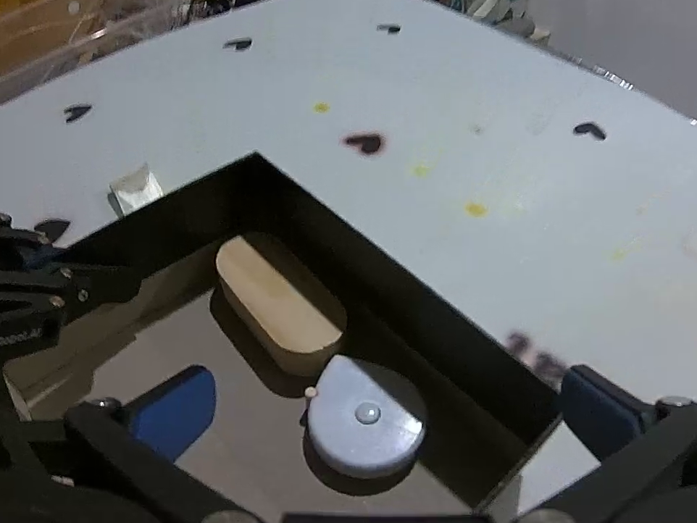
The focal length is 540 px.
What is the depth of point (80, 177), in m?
0.356
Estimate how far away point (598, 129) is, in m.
0.450
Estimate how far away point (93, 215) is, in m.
0.328
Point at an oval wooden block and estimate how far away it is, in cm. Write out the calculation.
Pixel: (278, 298)
Endpoints: (249, 326), (311, 274)
Apparent span = sqrt((311 - 249)^2 + (326 - 274)^2) = 81 px
Real span: about 4.1 cm
Distance = focal length * real span / apparent span = 540 * 4.1 / 81 = 27.3 cm
